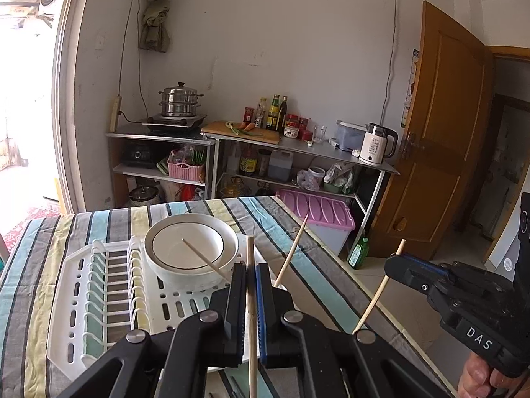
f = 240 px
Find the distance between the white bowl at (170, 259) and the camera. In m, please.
0.338 m
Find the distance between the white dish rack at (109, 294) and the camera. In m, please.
0.320 m
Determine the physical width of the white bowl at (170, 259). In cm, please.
14.6 cm
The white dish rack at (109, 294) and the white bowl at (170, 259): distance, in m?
0.132 m
